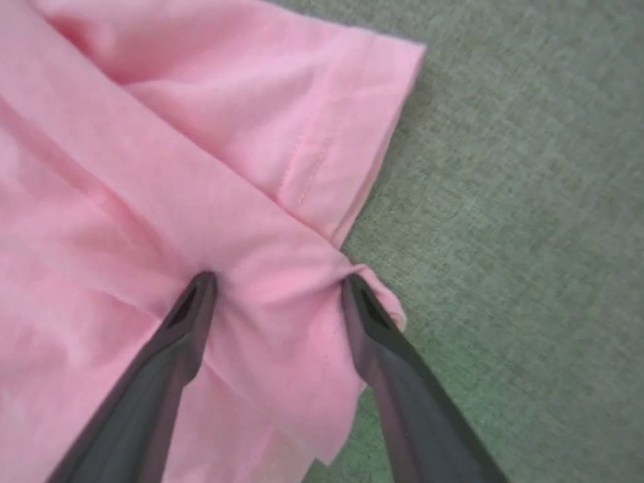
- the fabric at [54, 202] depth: 8.4 centimetres.
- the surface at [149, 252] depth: 9.2 centimetres.
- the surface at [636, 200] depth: 10.1 centimetres.
